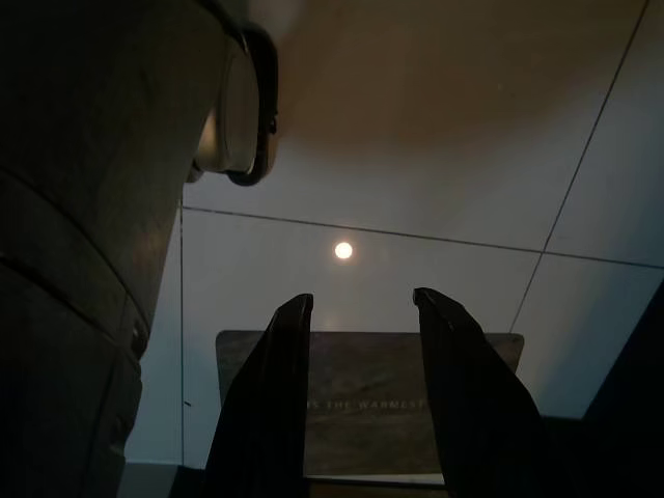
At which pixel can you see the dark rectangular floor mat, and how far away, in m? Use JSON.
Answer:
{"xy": [363, 406], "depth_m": 0.821}

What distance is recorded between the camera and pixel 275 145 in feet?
1.965

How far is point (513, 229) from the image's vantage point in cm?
67.1

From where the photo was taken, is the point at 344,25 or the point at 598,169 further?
the point at 598,169

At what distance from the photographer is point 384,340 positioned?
0.757 meters

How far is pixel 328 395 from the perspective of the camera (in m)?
0.807

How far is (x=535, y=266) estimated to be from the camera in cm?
70.2

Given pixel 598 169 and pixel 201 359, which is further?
pixel 201 359

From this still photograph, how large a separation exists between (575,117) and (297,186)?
413 mm

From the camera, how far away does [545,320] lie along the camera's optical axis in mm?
751

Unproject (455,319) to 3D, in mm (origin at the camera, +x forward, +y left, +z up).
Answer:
(90, -27, -17)

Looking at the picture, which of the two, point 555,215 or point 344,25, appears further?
point 555,215

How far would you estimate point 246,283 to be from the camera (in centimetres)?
69.8

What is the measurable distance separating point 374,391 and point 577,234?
45.7cm

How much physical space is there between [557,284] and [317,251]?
420 millimetres

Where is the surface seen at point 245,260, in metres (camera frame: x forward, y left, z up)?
(0.680, 0.142, -0.032)

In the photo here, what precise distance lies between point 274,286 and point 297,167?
8.27 inches

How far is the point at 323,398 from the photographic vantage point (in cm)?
80.9
